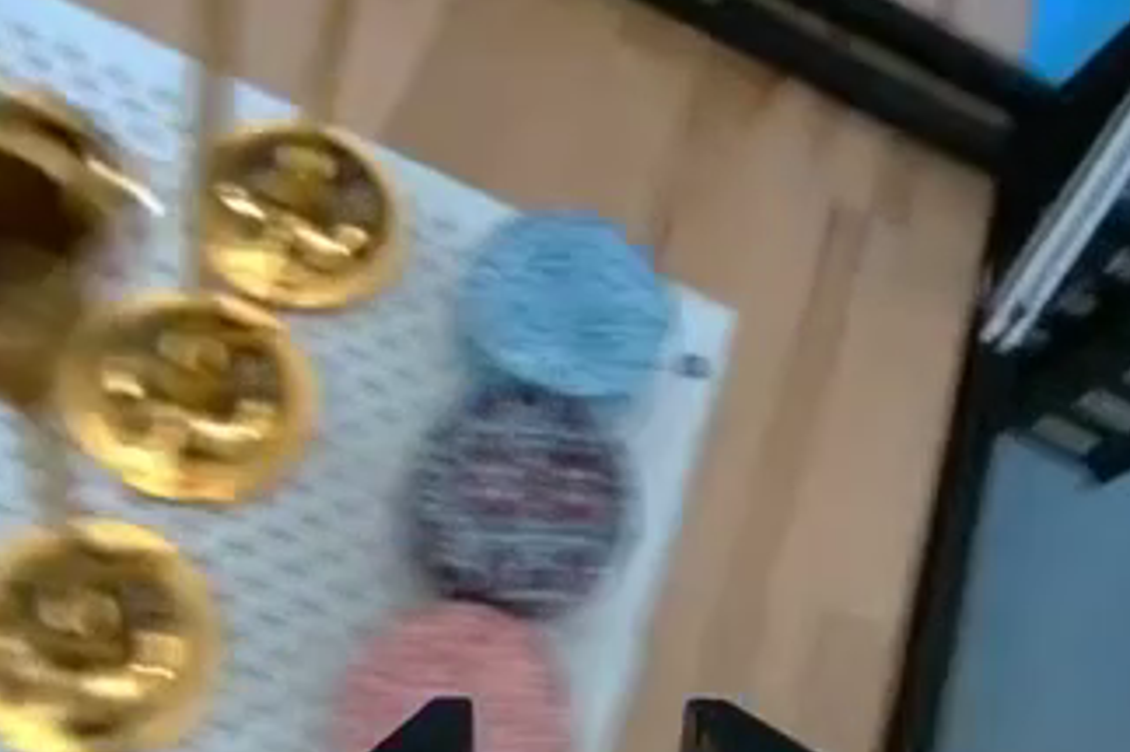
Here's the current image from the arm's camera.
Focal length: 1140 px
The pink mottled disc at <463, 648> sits 28.8cm from the camera.
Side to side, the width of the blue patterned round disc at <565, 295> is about 6.2cm.
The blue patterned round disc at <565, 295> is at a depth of 33.1cm.
